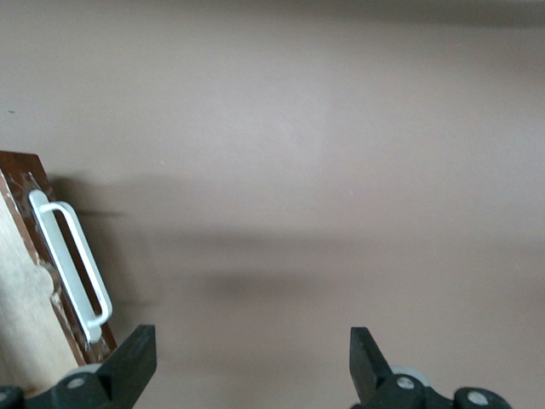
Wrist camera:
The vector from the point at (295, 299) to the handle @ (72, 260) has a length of 0.372 meters.
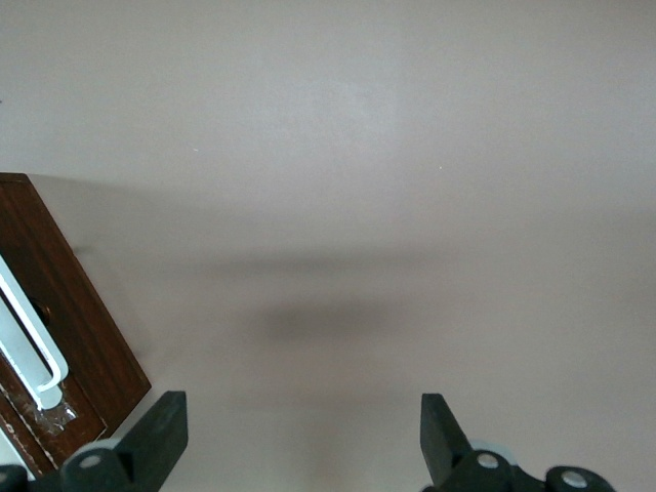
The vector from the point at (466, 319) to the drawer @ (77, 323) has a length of 0.546 meters.
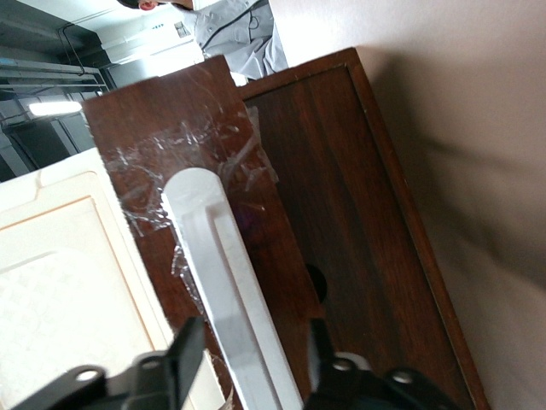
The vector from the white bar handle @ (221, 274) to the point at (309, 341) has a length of 0.051 meters.
